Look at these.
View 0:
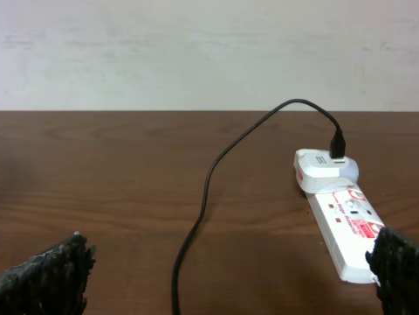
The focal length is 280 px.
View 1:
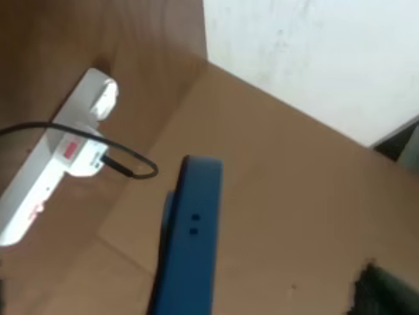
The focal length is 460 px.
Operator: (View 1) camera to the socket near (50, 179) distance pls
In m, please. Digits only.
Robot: 0.489
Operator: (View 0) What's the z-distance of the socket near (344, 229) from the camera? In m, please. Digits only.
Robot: 0.284
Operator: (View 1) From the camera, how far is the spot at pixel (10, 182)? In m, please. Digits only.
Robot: 0.466
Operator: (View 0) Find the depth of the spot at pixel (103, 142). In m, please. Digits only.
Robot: 0.507
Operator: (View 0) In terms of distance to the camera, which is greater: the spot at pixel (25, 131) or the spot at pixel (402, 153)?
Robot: spot at pixel (25, 131)
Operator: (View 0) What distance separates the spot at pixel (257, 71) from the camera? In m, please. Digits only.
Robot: 0.567
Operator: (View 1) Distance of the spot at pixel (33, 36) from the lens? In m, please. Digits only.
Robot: 0.360
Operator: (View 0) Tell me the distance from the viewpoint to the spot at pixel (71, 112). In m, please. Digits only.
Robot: 0.632
